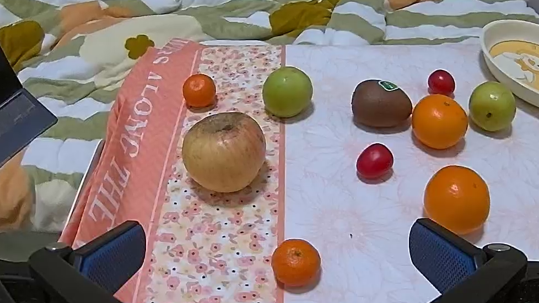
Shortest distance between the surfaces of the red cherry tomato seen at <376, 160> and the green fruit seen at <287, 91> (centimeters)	8 centimeters
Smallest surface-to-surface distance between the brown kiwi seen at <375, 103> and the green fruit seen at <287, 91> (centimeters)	4 centimeters
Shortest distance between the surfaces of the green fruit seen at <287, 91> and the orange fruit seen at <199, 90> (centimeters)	6 centimeters
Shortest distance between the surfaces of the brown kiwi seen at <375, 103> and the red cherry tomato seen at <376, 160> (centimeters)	4 centimeters
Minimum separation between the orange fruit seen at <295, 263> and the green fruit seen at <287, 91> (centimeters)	16 centimeters
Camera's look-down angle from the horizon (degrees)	46°
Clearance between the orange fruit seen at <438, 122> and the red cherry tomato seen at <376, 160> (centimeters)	4 centimeters
